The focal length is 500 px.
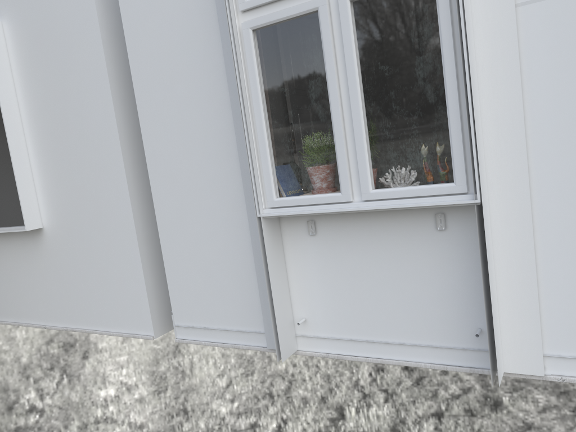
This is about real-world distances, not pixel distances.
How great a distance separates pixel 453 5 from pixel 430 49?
181 mm

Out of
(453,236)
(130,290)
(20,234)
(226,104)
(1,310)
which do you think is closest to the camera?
(453,236)

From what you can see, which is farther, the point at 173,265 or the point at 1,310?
the point at 1,310

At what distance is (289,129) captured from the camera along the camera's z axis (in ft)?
8.03

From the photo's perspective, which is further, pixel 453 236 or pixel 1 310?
pixel 1 310

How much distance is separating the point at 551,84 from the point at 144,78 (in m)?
2.20

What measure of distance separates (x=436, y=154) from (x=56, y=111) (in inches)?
105

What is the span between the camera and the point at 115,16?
10.6ft

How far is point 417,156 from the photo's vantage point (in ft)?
7.08

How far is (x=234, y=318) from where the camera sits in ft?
9.81

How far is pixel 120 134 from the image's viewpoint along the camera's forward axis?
3.22m

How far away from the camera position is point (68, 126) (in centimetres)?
344

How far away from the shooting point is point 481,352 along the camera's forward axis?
2.28m

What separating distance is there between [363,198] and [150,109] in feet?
4.94

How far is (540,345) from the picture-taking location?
2.12 metres

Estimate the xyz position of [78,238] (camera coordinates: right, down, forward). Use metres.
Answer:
(-1.51, 0.17, 3.60)

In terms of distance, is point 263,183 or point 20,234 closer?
point 263,183

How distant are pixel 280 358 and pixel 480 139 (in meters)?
1.51

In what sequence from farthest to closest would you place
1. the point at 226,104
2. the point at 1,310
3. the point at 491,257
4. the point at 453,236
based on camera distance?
the point at 1,310, the point at 226,104, the point at 453,236, the point at 491,257

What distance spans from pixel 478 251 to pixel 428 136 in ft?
1.84

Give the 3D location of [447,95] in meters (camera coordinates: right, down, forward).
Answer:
(0.65, -0.48, 2.03)

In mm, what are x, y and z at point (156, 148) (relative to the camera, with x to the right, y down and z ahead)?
(-807, -406, 3065)

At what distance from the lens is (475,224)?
2195 mm
